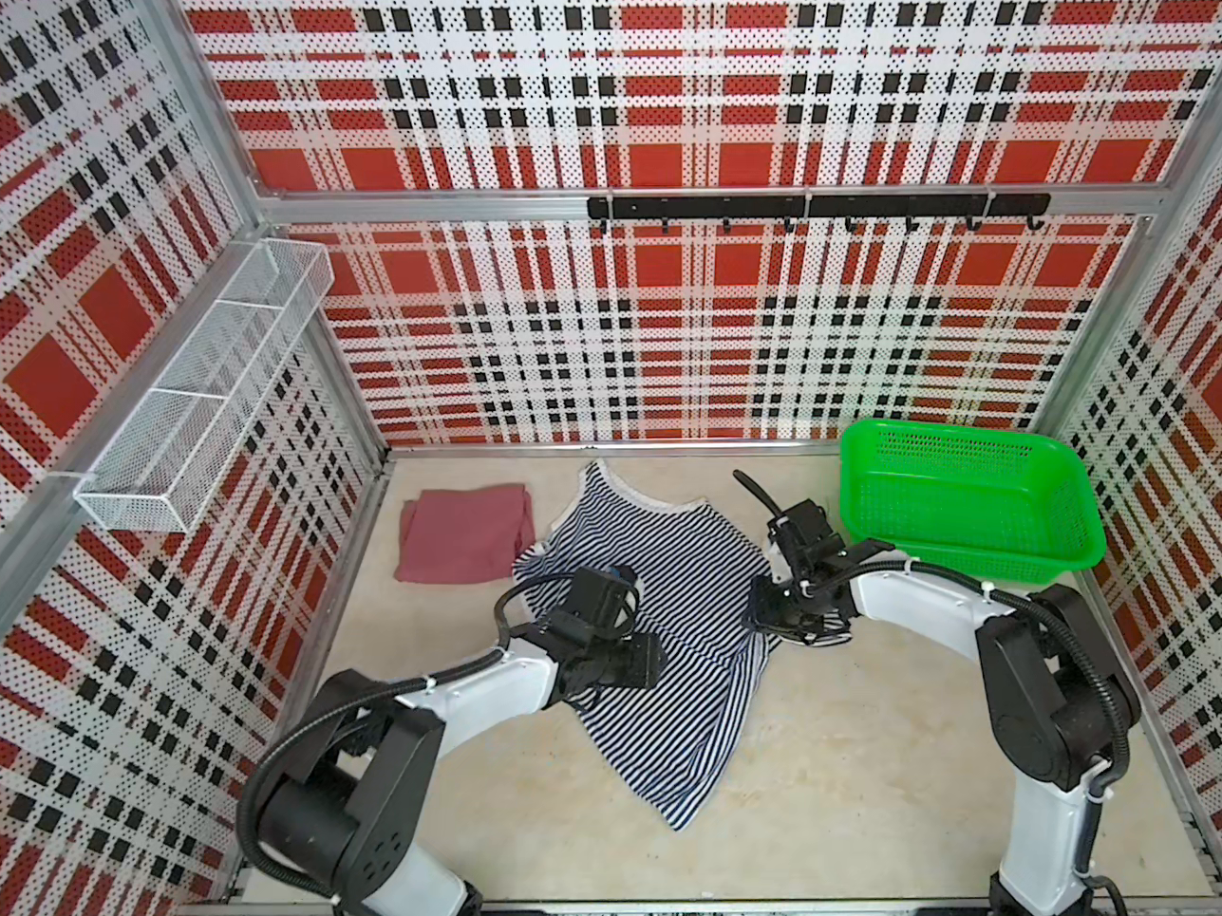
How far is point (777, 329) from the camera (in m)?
1.11
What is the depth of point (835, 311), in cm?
108.2
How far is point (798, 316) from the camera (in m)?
1.09
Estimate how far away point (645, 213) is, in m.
0.90
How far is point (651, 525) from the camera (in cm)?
112.0
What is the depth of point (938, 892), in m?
0.80
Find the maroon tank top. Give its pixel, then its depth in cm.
(486, 532), 109.1 cm
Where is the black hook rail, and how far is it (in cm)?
(973, 207), 90.7 cm
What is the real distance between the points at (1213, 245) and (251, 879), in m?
1.39
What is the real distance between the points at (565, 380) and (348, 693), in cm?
78.7
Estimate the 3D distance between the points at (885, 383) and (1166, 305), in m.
0.40
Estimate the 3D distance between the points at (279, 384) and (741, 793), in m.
0.85
